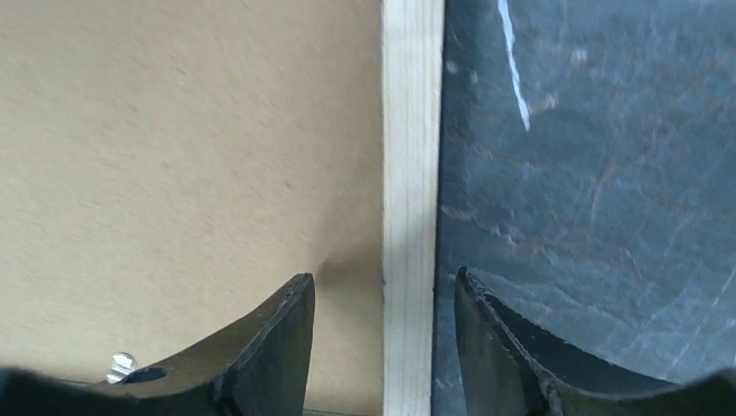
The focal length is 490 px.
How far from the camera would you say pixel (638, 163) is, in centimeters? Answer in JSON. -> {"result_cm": 14}
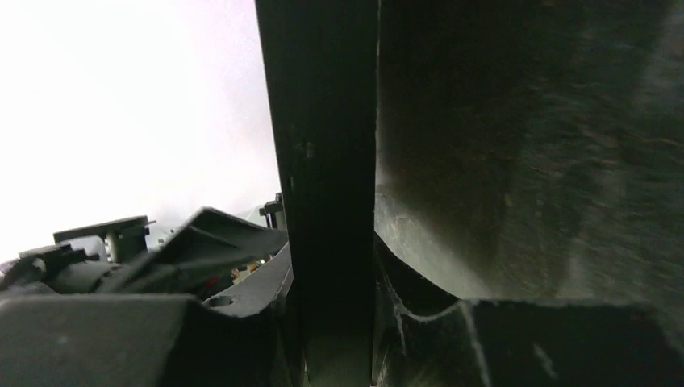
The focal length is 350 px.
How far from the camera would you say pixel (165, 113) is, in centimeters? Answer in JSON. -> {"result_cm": 79}
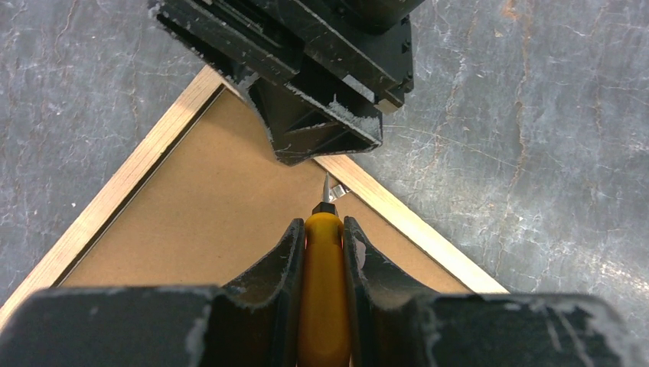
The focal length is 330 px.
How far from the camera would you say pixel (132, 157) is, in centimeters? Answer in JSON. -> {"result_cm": 21}
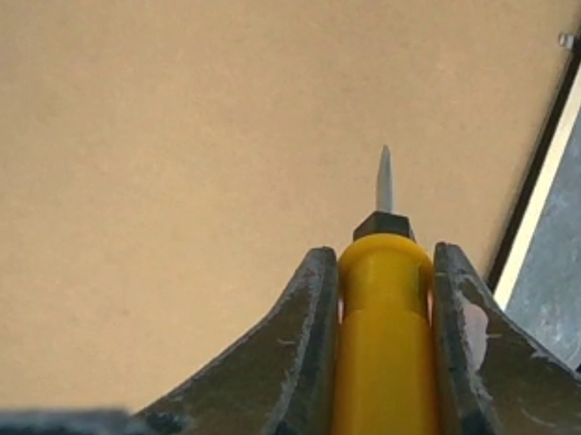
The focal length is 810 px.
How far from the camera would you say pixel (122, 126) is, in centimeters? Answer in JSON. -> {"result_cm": 30}
